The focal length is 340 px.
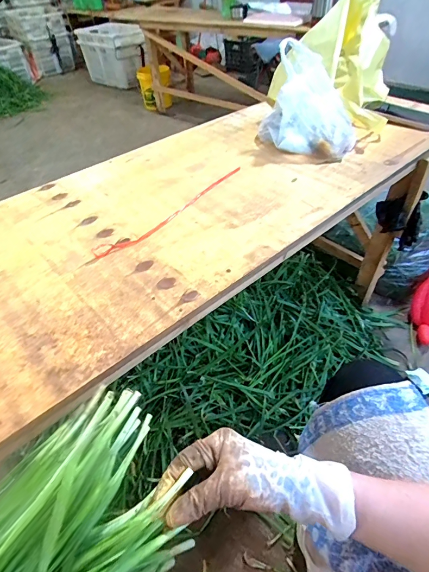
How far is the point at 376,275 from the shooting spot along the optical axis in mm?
1068

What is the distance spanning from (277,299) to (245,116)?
50.9 cm

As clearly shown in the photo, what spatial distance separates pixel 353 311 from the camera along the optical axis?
1.14 meters

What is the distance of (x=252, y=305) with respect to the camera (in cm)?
99.5

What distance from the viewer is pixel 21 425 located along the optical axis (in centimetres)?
32.9

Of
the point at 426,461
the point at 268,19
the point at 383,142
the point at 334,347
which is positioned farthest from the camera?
the point at 268,19

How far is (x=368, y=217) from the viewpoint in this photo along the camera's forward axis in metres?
1.07

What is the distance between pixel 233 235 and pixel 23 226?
0.35m

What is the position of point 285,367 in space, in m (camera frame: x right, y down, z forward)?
(0.197, 0.226, 0.949)

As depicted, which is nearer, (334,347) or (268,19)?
(334,347)

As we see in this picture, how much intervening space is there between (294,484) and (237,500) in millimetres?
52

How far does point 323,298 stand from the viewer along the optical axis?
3.606 feet

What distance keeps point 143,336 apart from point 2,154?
2270 millimetres

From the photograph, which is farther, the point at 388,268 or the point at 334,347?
the point at 388,268

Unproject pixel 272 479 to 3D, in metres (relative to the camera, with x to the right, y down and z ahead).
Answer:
(0.050, 0.169, 0.300)

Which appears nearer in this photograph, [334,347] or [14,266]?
[14,266]

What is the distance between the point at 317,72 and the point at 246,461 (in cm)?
68.9

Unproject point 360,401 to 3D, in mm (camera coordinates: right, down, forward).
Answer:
(183, 146, 432)

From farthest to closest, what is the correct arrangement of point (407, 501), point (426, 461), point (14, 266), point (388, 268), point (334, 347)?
point (388, 268) → point (334, 347) → point (14, 266) → point (426, 461) → point (407, 501)

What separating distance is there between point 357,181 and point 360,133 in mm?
222

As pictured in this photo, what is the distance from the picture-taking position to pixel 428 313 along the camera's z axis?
1.17 meters

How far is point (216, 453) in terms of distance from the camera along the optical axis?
1.054 ft

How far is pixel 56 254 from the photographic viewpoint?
51.2 centimetres
